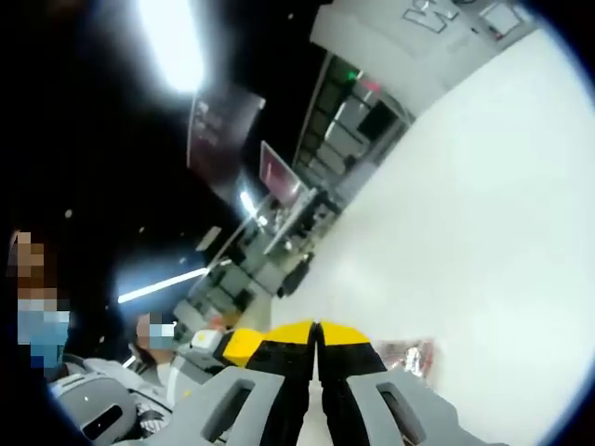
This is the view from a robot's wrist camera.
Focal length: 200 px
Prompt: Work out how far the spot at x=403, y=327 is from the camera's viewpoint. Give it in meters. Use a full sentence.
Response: In this image, the depth of the spot at x=403, y=327 is roughly 0.132 m.

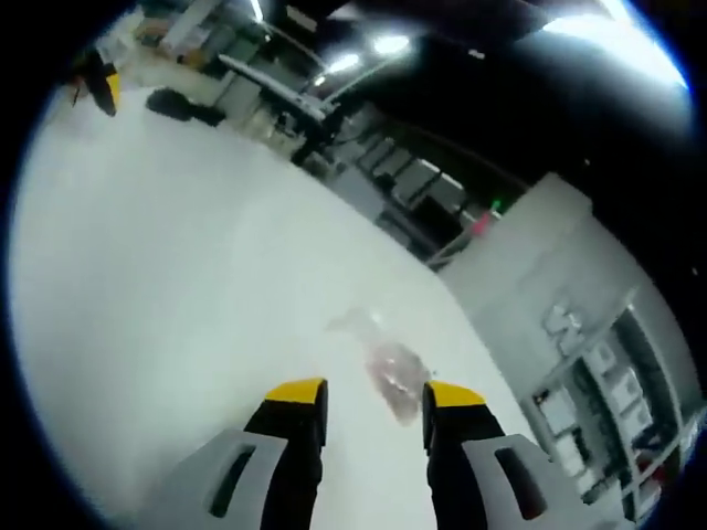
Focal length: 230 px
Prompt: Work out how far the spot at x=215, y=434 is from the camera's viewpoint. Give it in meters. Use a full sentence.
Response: In this image, the depth of the spot at x=215, y=434 is roughly 0.073 m.

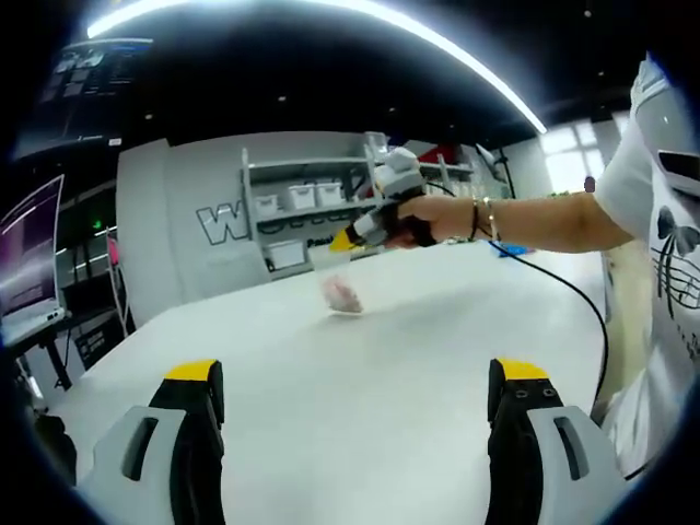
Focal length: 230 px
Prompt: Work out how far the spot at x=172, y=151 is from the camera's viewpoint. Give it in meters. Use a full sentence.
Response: In this image, the depth of the spot at x=172, y=151 is roughly 2.041 m.

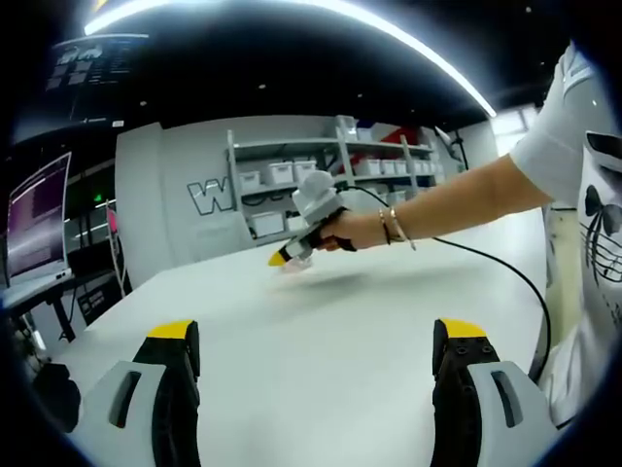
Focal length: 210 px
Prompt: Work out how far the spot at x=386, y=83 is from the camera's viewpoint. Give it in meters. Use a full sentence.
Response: In this image, the depth of the spot at x=386, y=83 is roughly 2.596 m.

